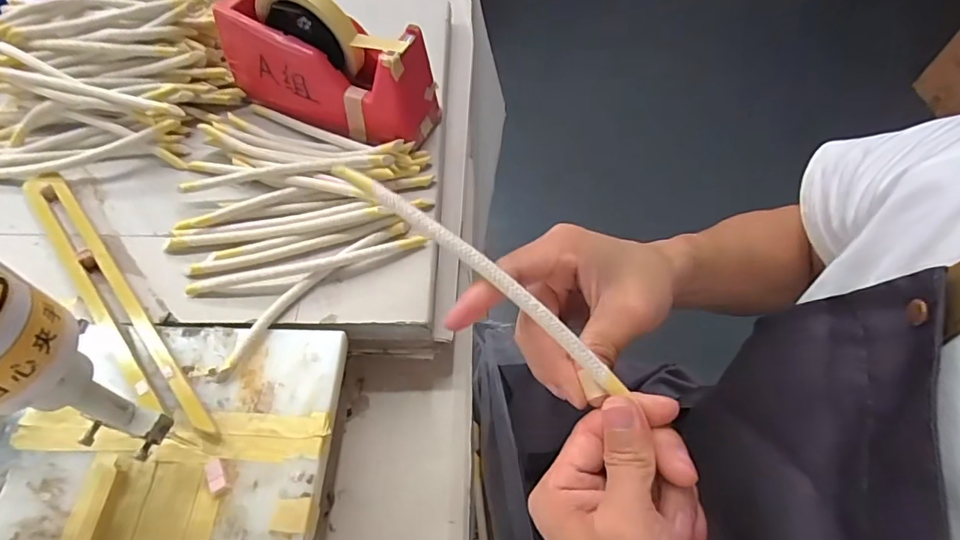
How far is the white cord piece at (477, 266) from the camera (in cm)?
26.6
